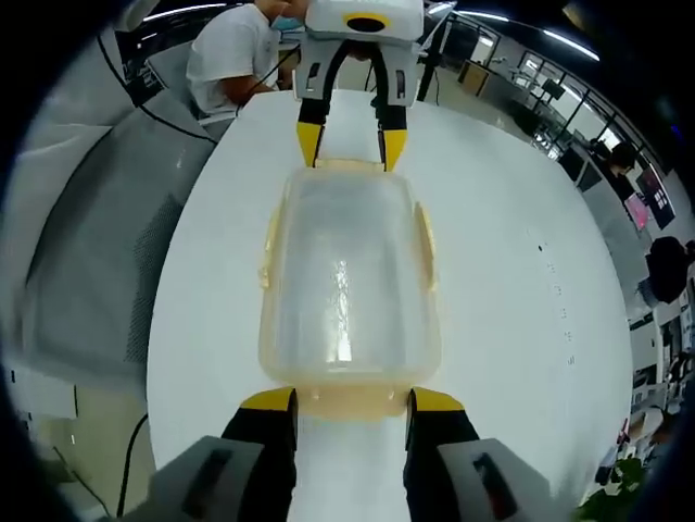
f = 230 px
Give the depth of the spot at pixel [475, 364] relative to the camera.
approximately 0.216 metres
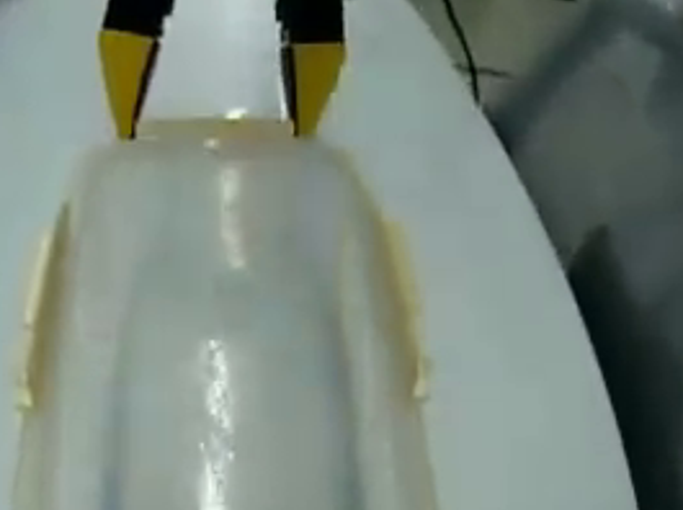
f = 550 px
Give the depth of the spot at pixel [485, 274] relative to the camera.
approximately 0.330 metres
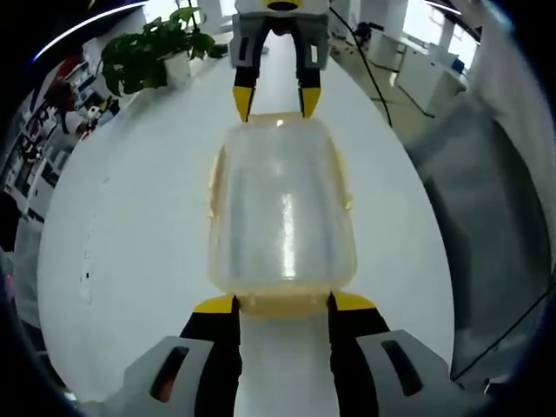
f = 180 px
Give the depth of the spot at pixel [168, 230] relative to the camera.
approximately 0.210 metres
